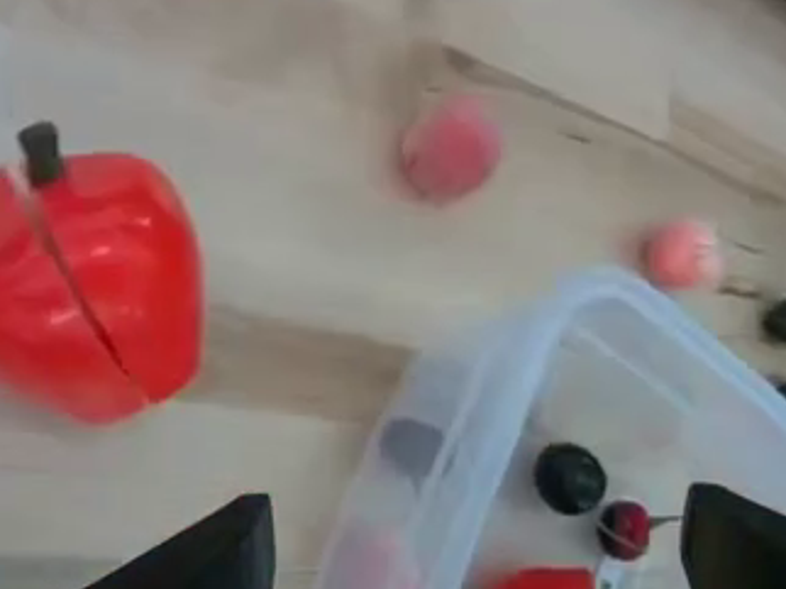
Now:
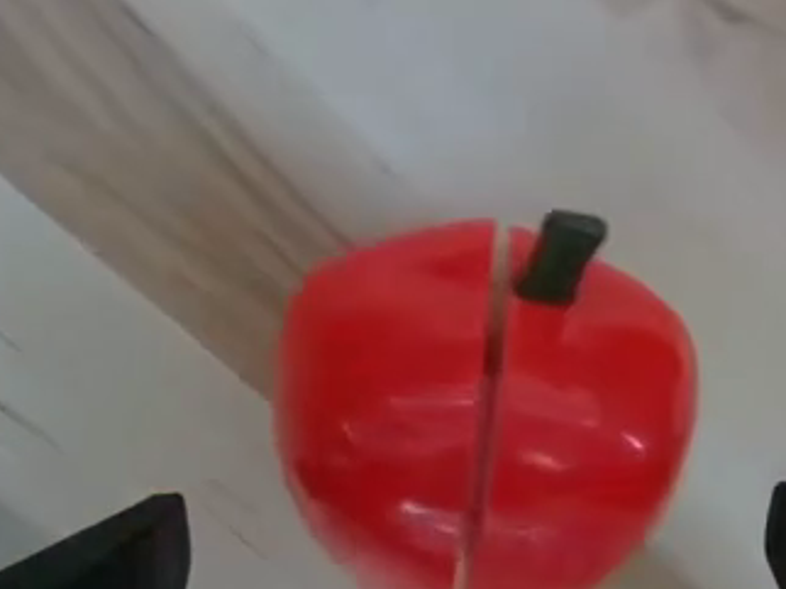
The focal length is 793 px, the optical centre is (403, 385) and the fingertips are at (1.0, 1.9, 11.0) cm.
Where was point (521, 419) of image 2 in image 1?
[75, 240]
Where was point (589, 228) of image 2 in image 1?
[45, 131]
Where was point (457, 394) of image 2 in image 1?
[32, 249]
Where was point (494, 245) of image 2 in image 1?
[9, 178]
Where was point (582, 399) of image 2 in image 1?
[102, 214]
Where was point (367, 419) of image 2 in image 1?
out of view
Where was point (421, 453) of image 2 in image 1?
[33, 286]
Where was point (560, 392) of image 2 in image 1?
[87, 216]
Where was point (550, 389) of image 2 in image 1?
[81, 218]
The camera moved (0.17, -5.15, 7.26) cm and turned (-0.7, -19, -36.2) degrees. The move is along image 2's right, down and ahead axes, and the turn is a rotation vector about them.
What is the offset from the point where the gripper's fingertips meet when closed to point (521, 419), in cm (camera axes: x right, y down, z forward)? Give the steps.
In image 1: (75, 240)
Lens distortion: small
With the camera's turn undone = (75, 240) rotated by (0.7, 19, 36.2) degrees = (479, 159)
Parallax in y = 159 - 419 = -260 px
Pixels from centre = 159 - 385 = -226 px
Depth = (focal length * move down - pixels from centre * move ahead) / parallax = (793 * (-5.15) - (-226) * 7.26) / (-260) = (-4083.95 - (-1640.76)) / (-260) = -2443.19 / (-260) = 9.4 cm
Right of the camera = (x - centre x) * depth / focal length = (521 - 403) * 9.4 / 793 = 1.4 cm
Down from the camera = (y - centre y) * depth / focal length = (419 - 385) * 9.4 / 793 = 0.4 cm
From the fingertips = (right, down, depth) - fingertips = (1.4, 0.4, 9.4) - (1.0, 1.9, 11.0) = (0.4, -1.5, -1.6) cm
Between the fingers? no
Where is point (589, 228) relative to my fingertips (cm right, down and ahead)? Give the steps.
In image 1: (45, 131)
Lens distortion: small
With the camera's turn undone = (45, 131) rotated by (0.7, 19, 36.2) degrees = (518, 58)
Parallax in y = 58 - 228 = -170 px
Pixels from centre = 58 - 385 = -327 px
Depth = (focal length * move down - pixels from centre * move ahead) / parallax = (793 * (-5.15) - (-327) * 7.26) / (-170) = (-4083.95 - (-2374.02)) / (-170) = -1709.93 / (-170) = 10.1 cm
Right of the camera = (x - centre x) * depth / focal length = (589 - 403) * 10.1 / 793 = 2.4 cm
Down from the camera = (y - centre y) * depth / focal length = (228 - 385) * 10.1 / 793 = -2.0 cm
From the fingertips = (right, down, depth) - fingertips = (2.4, -2.0, 10.1) - (1.0, 1.9, 11.0) = (1.4, -3.9, -0.9) cm
Between the fingers? no
